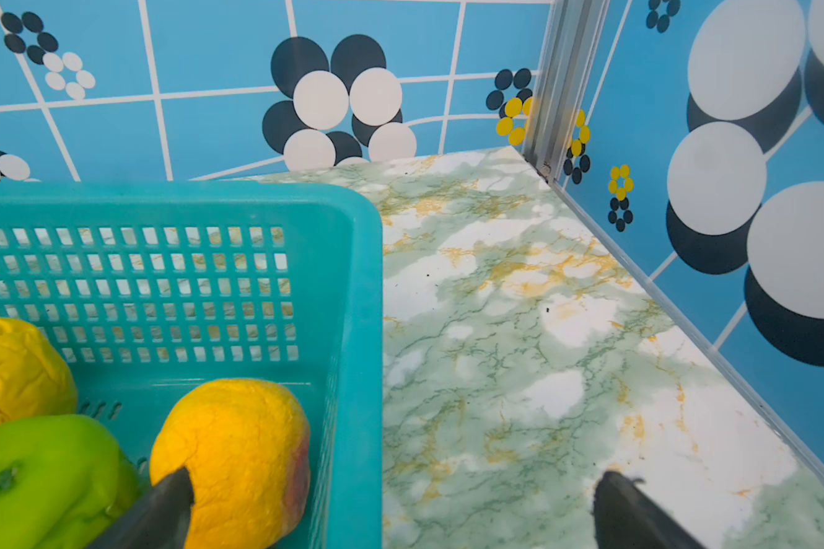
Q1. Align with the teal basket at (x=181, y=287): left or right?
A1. left

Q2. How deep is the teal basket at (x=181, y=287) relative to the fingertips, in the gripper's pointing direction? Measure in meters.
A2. 0.108 meters

